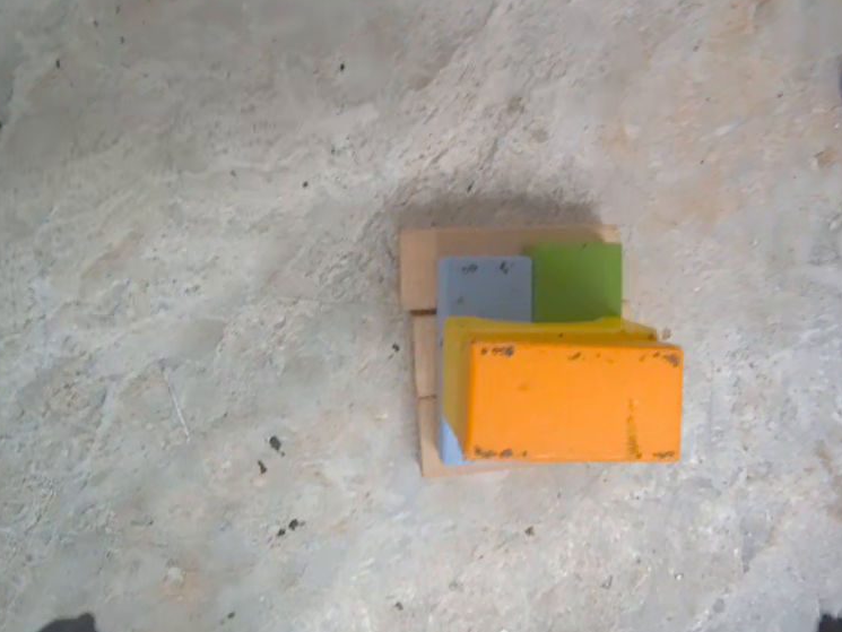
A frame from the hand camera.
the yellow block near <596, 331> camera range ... 21cm
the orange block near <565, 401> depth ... 19cm
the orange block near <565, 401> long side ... 6cm
